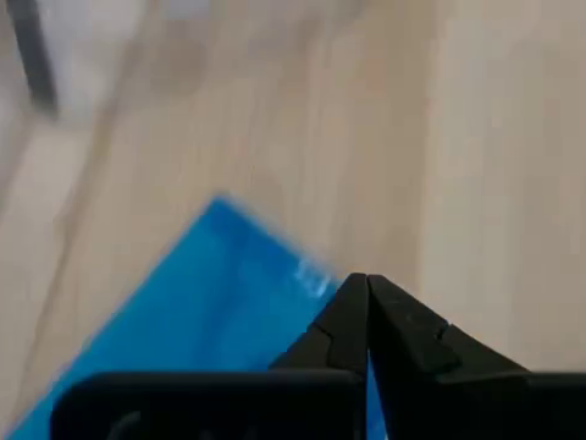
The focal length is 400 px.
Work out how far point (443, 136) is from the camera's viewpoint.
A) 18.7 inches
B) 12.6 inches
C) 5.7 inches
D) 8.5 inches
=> D) 8.5 inches
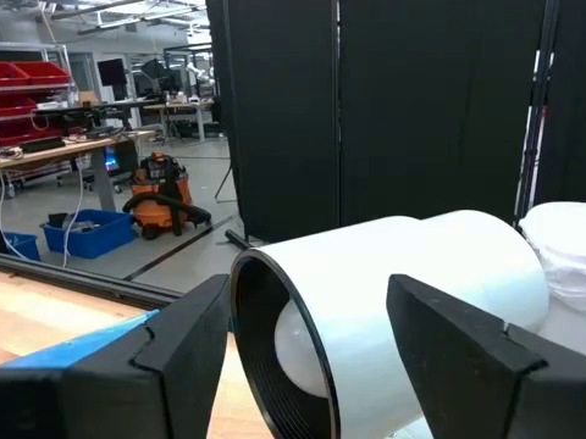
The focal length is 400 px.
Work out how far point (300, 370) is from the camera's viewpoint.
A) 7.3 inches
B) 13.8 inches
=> A) 7.3 inches
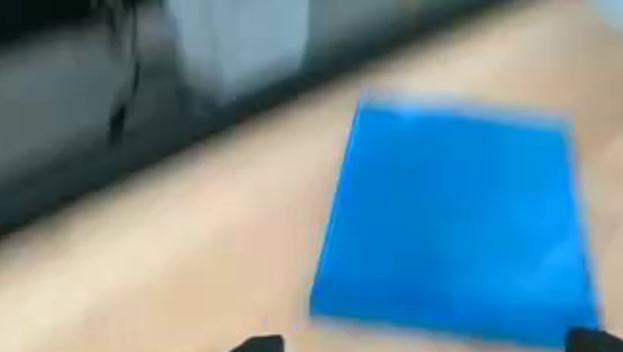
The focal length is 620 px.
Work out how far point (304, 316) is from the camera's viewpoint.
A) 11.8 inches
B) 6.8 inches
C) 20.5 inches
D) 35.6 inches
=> A) 11.8 inches
